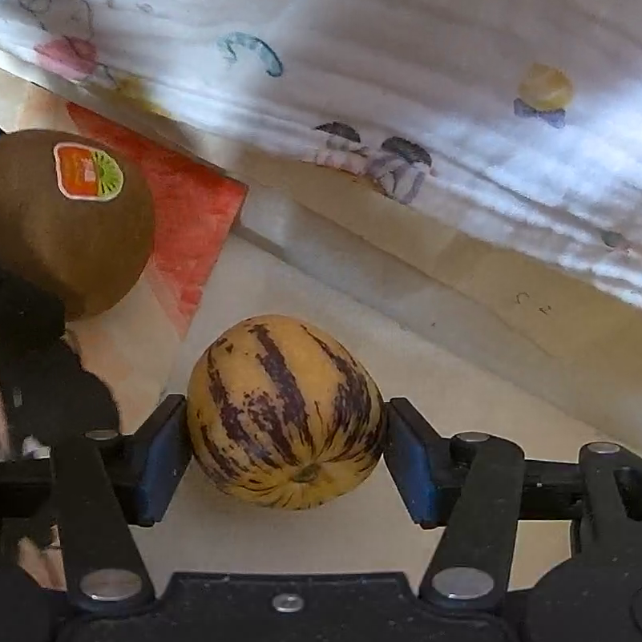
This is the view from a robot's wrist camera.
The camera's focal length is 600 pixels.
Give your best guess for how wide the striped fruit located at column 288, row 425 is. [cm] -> Roughly 4.2 centimeters.
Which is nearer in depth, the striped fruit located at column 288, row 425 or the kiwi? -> The striped fruit, it seems.
